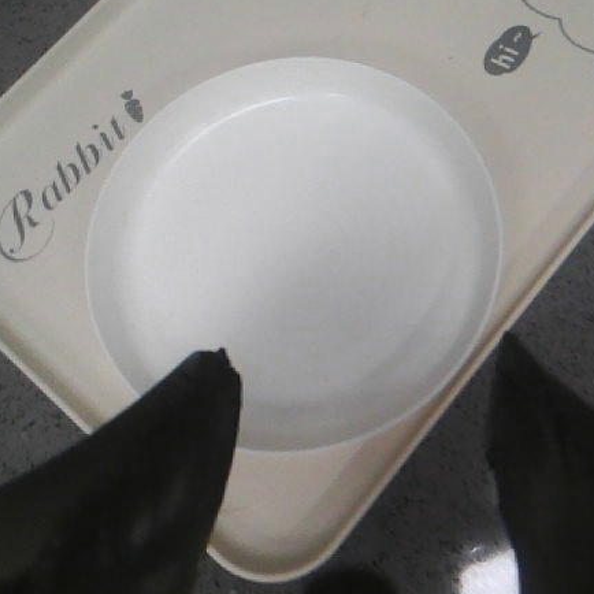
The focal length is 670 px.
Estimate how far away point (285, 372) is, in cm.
29.5
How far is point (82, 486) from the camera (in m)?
0.074
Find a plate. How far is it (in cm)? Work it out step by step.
Position in the image: (293, 242)
Opposite edges: (122, 156), (472, 345)
Apparent size = sqrt((472 - 122)^2 + (345 - 156)^2) = 398 px
Physical size ≈ 18.1 cm
Distance = focal length * physical size / apparent size = 670 * 18.1 / 398 = 30.5 cm
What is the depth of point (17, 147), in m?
0.340
